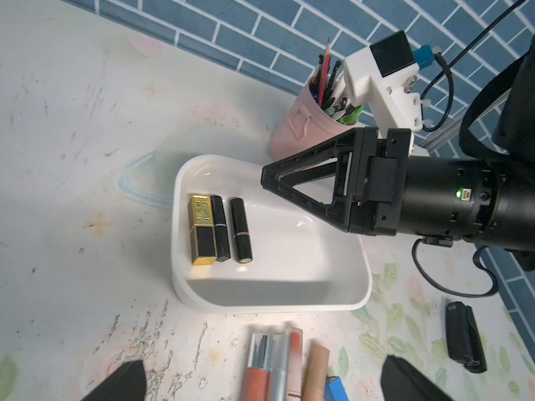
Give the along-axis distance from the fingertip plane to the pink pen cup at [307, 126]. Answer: 32.0 cm.
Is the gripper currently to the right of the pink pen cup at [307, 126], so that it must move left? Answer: No.
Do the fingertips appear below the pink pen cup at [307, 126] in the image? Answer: Yes.
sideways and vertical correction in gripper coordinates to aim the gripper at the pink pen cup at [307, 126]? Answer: Right by 6.4 cm / up by 3.4 cm.
